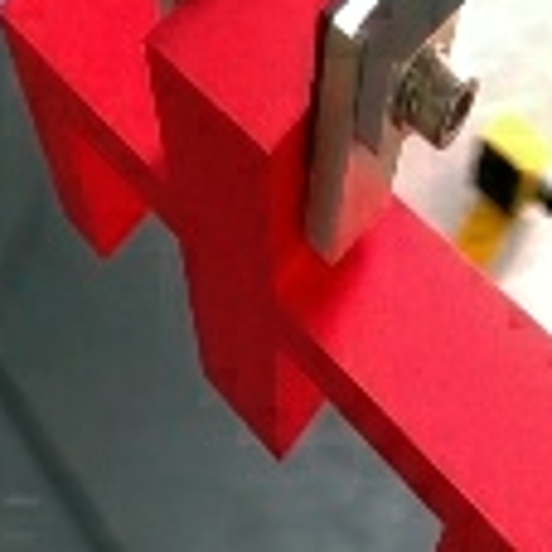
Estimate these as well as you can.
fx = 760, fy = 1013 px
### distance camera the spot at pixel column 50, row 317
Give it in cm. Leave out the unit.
59.3

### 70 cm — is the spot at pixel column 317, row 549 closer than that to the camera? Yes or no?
yes

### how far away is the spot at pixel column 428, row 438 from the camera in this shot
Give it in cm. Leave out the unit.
13.5

